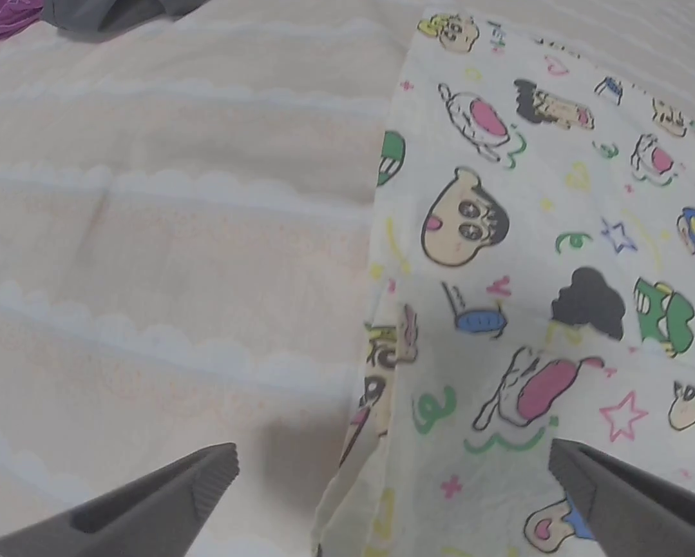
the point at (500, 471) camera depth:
109 mm.
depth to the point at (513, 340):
122 mm.
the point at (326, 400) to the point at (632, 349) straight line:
145 mm.
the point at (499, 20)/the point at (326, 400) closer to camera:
The point at (326, 400).
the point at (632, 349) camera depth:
122 mm.
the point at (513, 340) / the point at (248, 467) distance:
118 mm.
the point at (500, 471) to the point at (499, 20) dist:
326 mm.
